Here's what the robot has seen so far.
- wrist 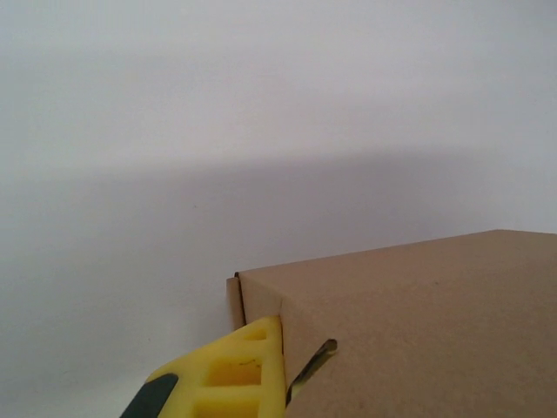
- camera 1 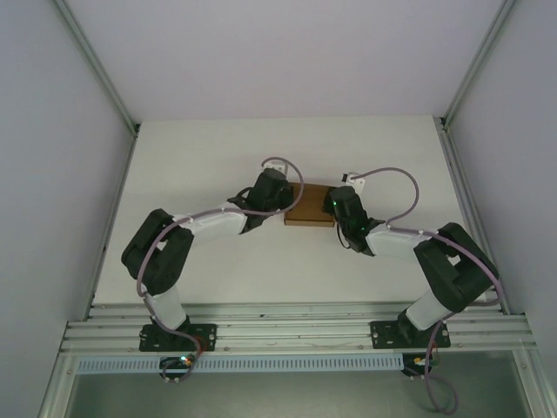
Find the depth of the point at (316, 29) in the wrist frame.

Approximately 29.7 centimeters.

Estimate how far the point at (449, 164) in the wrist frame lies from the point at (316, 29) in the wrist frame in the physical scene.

About 16.1 centimeters, straight-line.

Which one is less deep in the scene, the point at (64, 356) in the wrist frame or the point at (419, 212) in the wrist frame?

Looks like the point at (64, 356) in the wrist frame.

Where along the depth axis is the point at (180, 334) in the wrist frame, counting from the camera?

I'd say 17.1 centimeters.

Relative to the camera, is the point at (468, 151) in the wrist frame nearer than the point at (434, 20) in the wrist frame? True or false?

true

